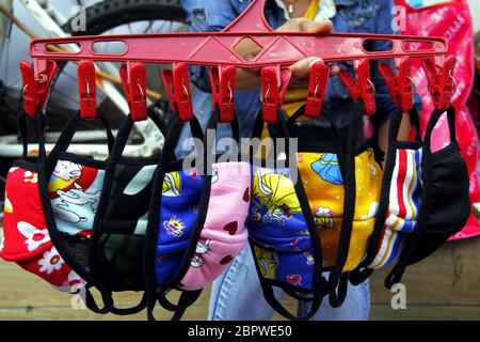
how far the face mask located at column 323, row 207 from the pink face mask with hearts located at column 221, row 224
Report lengths in millimetres. 107 millimeters.
Measure the black face mask located at column 123, row 217 for me, longest side. Report lengths in millimetres. 189 millimeters.
How long does the face mask located at column 323, row 207 measure from end to end? Report lengths in millimetres. 220 millimeters.
Set the gripper width for the face mask located at column 323, row 207: how wide is it? Report lengths in millimetres. 125 millimeters.
The face mask located at column 323, row 207 — depth? Report lengths in millimetres. 754 millimeters.
